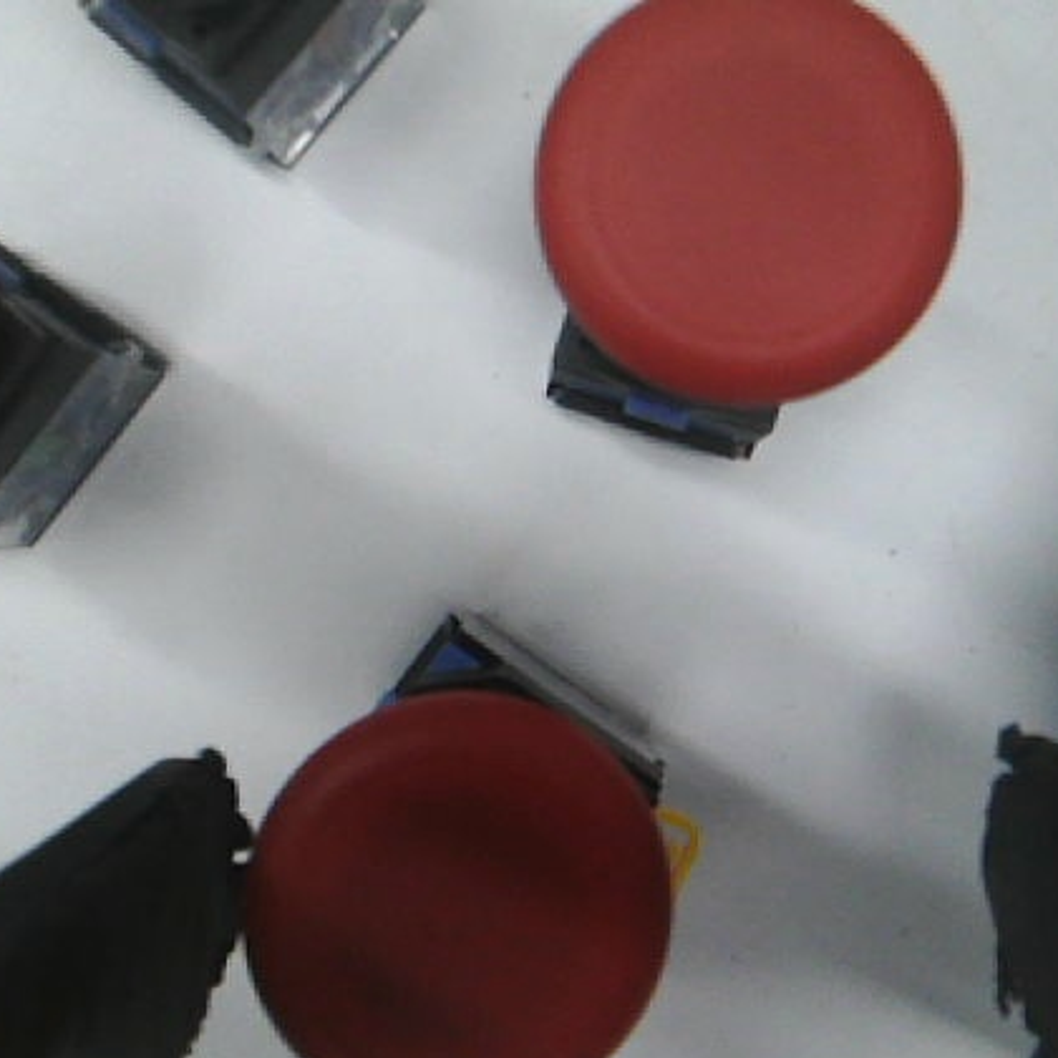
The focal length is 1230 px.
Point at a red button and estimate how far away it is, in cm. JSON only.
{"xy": [751, 170], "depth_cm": 10.8}
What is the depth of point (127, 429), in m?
0.181
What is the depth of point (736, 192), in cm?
10.8
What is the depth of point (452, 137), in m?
0.182
